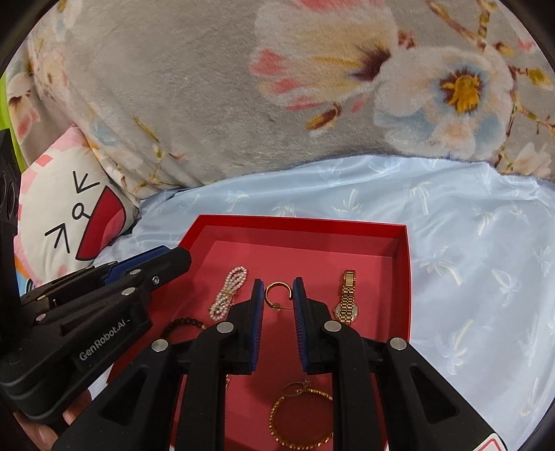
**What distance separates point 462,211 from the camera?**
18.4 cm

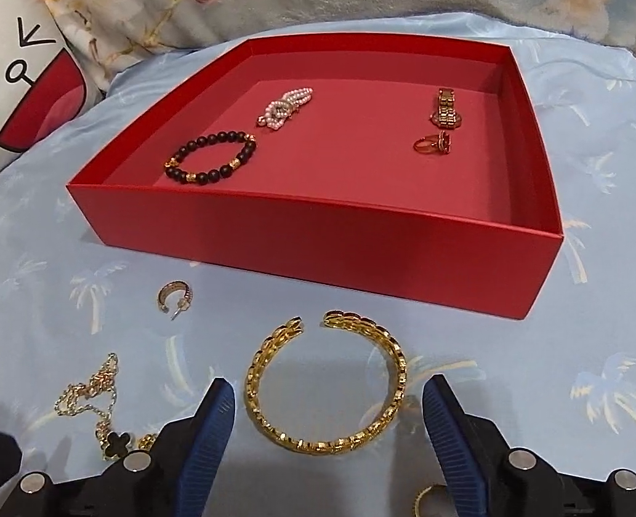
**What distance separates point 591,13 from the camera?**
28.6 cm

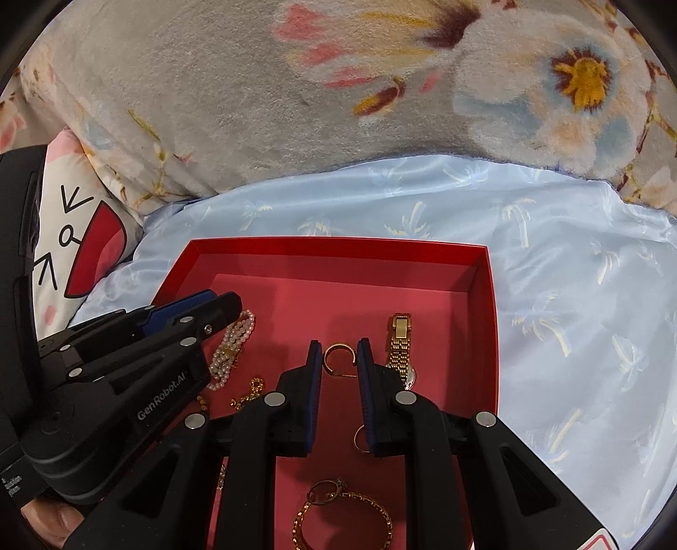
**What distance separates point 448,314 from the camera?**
17.1 cm

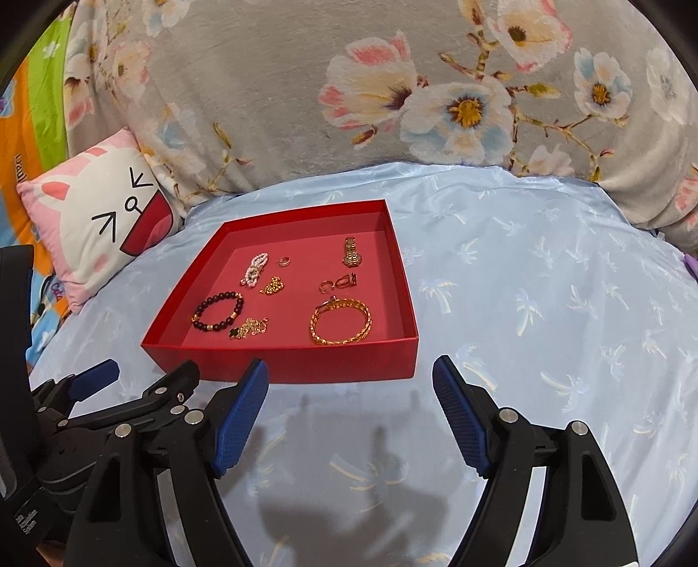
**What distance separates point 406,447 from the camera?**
16.1 cm

